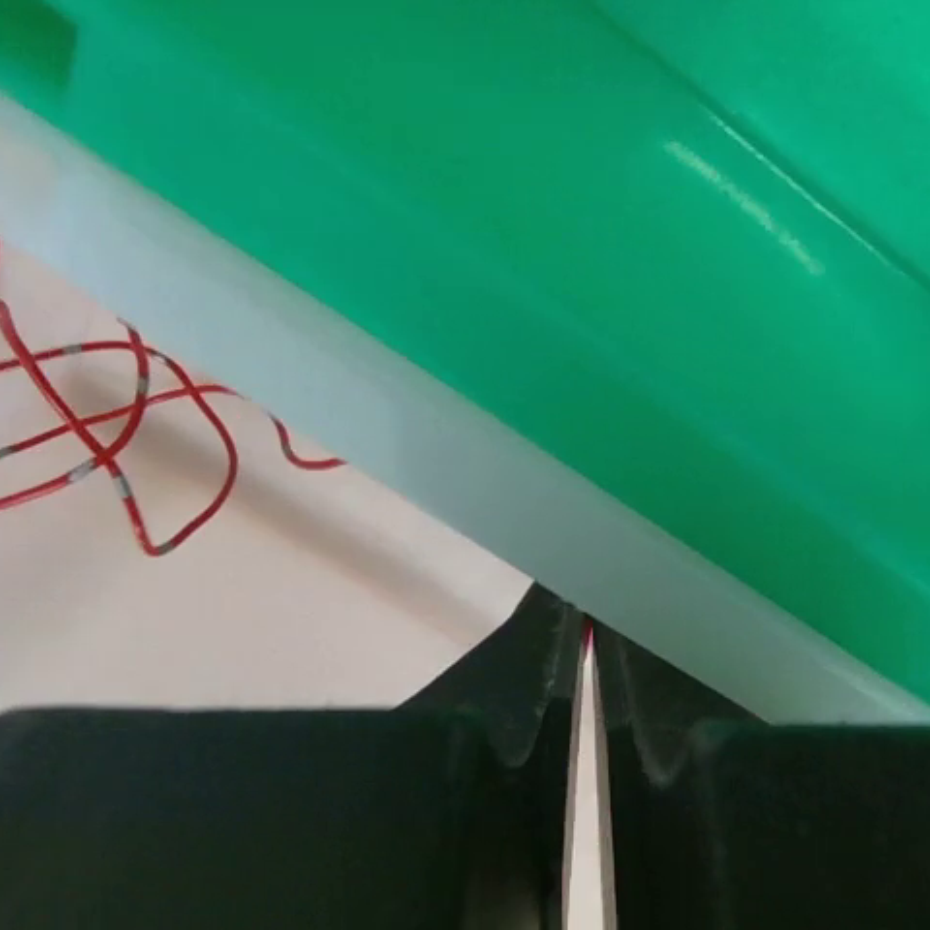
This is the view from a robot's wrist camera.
How far apart sideways are the gripper tips and the green plastic bin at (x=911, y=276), and in what direction?
(A) right by 47 mm
(B) left by 47 mm
A
Forward gap along the approach axis between gripper tips and the green plastic bin?
20 mm
